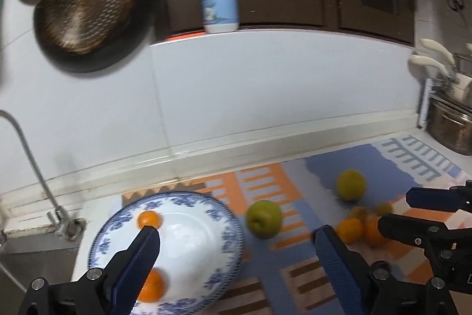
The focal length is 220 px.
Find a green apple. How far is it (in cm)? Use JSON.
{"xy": [265, 214], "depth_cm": 26.3}
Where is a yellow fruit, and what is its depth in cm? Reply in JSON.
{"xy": [350, 182], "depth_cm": 30.0}
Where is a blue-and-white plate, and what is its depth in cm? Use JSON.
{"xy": [200, 233], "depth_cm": 28.9}
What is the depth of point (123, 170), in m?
0.38
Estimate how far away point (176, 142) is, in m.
0.39
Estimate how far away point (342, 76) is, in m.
0.41
